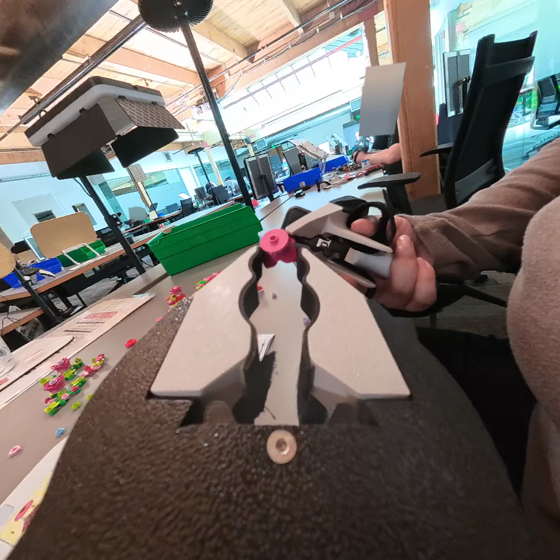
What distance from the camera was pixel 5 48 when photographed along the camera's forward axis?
2190 mm

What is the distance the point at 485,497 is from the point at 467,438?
0.035 feet

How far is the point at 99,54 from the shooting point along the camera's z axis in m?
3.244

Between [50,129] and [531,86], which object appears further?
[531,86]

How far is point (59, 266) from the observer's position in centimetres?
179.4

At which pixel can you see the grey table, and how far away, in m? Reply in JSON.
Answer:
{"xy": [22, 426], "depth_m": 0.282}

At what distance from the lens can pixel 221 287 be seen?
100 millimetres

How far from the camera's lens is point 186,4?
130.1cm

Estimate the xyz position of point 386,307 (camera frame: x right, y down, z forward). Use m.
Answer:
(0.100, 0.025, 0.233)

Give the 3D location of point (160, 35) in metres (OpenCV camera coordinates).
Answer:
(-1.950, -3.972, 3.922)

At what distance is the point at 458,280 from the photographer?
0.262 m

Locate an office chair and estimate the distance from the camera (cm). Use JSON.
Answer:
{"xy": [482, 123], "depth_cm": 81.9}

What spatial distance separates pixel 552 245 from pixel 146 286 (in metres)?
0.728

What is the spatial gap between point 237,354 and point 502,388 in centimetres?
33.2

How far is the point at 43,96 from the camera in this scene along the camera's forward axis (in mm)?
3830

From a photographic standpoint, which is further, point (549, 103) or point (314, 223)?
point (549, 103)

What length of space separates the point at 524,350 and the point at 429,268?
0.088m

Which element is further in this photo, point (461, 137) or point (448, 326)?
point (448, 326)

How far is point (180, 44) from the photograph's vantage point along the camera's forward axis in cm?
434.0
